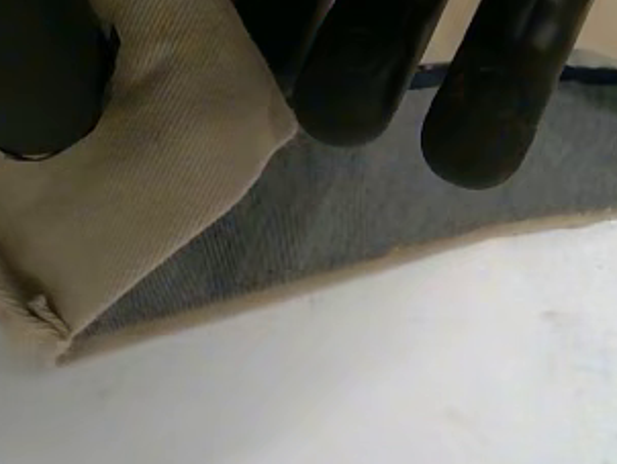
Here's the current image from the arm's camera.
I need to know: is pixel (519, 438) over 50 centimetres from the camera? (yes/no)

no

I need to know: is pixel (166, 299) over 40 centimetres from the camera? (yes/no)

no

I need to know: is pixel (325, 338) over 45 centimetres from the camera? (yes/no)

no

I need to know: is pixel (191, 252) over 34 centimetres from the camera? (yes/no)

no

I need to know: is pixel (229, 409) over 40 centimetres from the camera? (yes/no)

no

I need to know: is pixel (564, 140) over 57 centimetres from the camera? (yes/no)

no

